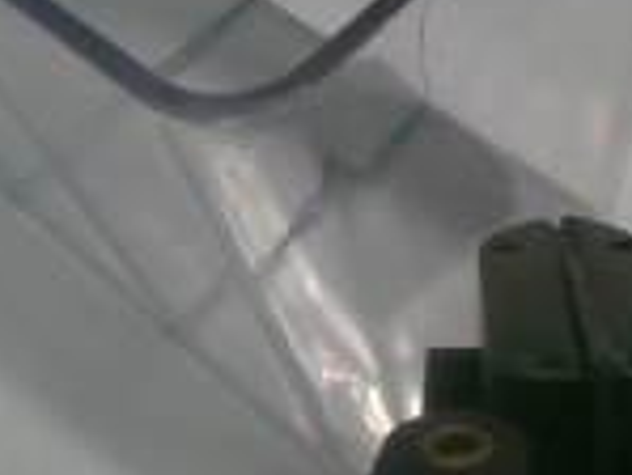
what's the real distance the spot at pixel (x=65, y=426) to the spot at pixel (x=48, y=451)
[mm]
4mm
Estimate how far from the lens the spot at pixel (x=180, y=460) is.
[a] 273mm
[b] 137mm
b
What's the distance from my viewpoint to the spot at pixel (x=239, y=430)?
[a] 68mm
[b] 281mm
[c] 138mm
c
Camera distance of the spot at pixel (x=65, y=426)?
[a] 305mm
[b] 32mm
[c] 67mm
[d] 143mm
d
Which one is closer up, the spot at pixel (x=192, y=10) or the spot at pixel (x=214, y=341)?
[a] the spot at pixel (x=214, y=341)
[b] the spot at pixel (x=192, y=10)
a
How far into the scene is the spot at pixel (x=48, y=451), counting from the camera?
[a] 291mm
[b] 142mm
b
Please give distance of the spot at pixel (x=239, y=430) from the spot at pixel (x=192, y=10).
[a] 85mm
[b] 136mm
a
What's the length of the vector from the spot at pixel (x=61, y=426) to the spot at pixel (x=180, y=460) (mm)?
19mm
